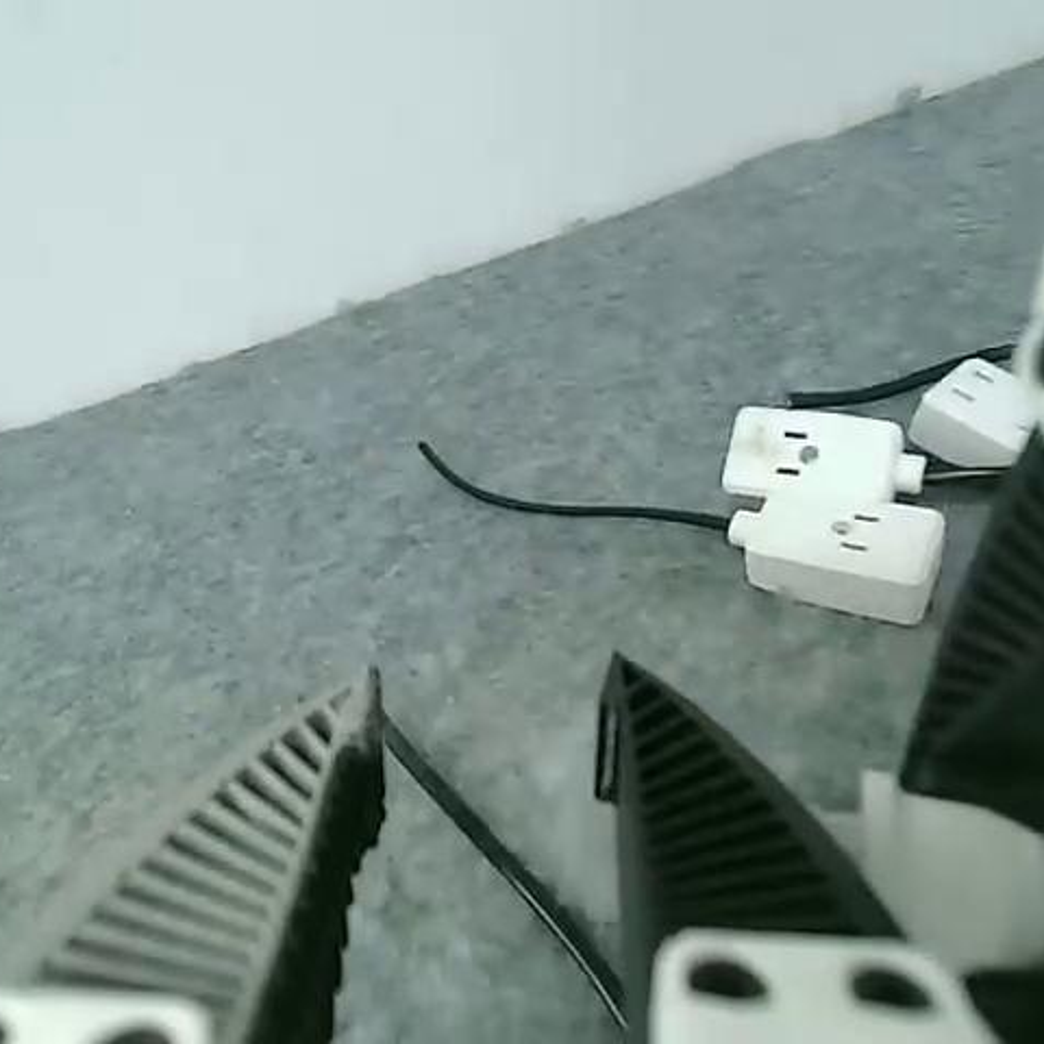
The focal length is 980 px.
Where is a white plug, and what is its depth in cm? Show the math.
Pixel: (834, 555)
Opposite edges: (730, 539), (939, 569)
Size in pixels = sqrt((939 - 730)^2 + (569 - 539)^2) = 211 px
Physical size: about 5.6 cm
Distance from the camera = focal length * physical size / size in pixels = 980 * 5.6 / 211 = 26.0 cm
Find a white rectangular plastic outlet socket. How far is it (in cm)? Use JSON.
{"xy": [834, 457], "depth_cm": 29.0}
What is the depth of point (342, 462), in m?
0.37
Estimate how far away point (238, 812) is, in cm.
9.7
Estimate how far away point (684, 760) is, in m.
0.10
